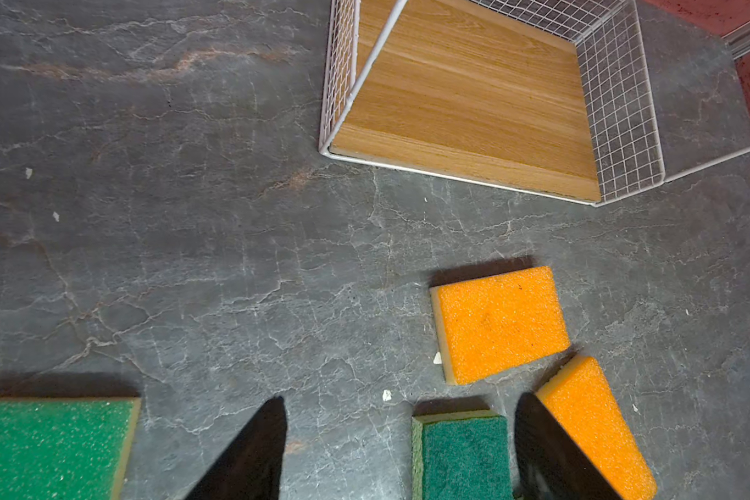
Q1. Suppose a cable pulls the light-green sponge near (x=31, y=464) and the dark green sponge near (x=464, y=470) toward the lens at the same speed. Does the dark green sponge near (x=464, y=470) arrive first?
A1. no

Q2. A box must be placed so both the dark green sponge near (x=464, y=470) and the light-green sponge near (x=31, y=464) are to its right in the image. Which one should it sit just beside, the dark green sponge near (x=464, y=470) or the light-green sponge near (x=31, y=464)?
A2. the light-green sponge

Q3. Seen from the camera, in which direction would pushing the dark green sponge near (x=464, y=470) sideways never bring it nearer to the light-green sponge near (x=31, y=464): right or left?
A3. right

